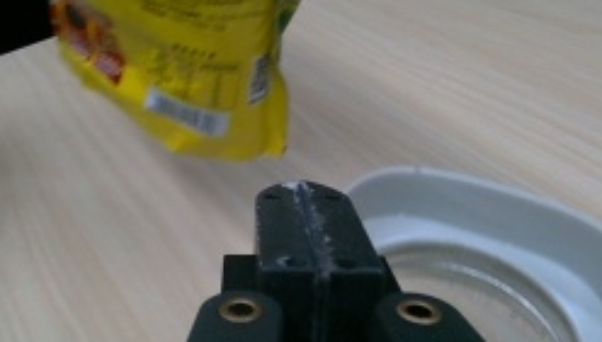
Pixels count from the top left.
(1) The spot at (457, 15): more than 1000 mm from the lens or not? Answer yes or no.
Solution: no
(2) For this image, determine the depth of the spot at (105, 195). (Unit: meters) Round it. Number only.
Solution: 0.30
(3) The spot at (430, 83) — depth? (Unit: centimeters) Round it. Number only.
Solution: 37
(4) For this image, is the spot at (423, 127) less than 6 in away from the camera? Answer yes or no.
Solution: no
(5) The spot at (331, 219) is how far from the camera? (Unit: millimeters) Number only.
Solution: 94
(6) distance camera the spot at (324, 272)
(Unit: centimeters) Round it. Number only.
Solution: 8
